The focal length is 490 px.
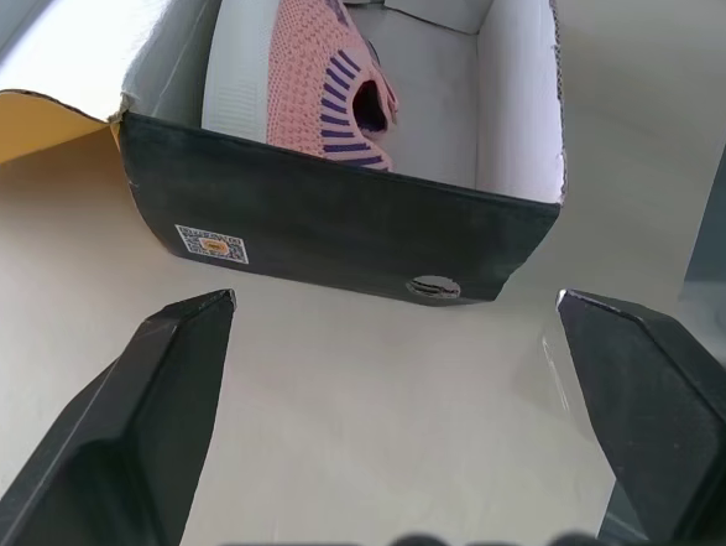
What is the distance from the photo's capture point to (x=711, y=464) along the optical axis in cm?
6.0

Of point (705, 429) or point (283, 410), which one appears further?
point (283, 410)

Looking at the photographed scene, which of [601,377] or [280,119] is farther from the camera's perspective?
[280,119]

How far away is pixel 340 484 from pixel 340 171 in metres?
0.101

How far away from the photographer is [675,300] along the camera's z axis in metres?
0.201

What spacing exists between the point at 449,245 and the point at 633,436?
0.087 m

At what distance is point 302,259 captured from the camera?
0.573 ft

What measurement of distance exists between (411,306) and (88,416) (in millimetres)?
142

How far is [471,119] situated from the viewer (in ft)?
0.770

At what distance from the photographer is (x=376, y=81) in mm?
205

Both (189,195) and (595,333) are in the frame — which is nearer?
(595,333)

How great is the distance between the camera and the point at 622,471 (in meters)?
0.078

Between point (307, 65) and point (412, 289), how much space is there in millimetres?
89

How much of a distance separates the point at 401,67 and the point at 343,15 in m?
0.055

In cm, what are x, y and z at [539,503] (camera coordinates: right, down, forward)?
(5.9, 7.7, 16.0)

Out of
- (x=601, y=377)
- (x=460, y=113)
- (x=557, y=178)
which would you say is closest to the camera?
(x=601, y=377)

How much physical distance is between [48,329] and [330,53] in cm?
14.4

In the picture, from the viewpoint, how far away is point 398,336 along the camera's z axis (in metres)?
0.186

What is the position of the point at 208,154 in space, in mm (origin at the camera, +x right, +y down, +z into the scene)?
(-43, -33, 134)

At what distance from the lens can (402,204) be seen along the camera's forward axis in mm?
141

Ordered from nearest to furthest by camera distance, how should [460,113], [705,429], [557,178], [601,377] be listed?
[705,429] < [601,377] < [557,178] < [460,113]

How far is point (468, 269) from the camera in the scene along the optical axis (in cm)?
16.4

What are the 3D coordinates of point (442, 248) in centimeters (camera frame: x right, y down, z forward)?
(2.5, -0.8, 15.7)
